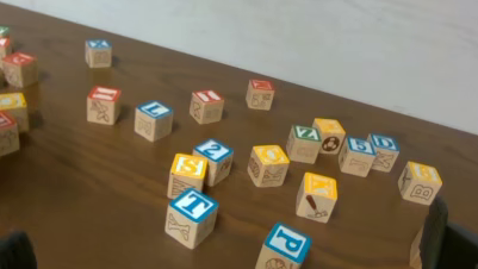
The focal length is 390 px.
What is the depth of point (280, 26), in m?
0.59
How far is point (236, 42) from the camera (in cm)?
62.1
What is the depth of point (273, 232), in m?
0.29
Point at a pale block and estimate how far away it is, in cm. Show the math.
Position in the image: (421, 182)
Endpoints: (414, 202), (426, 165)
Size in the image = √((426 − 414)² + (202 − 165)²) = 39 px
Physical size ≈ 4.1 cm
Depth = focal length × physical size ÷ size in the image = 390 × 4.1 ÷ 39 = 41.0 cm
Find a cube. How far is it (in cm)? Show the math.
Position in the image: (211, 149)
Endpoints: (207, 139), (224, 178)
Size in the image = √((224 − 207)² + (178 − 139)²) = 43 px
Physical size ≈ 4.1 cm
Depth = focal length × physical size ÷ size in the image = 390 × 4.1 ÷ 43 = 37.2 cm
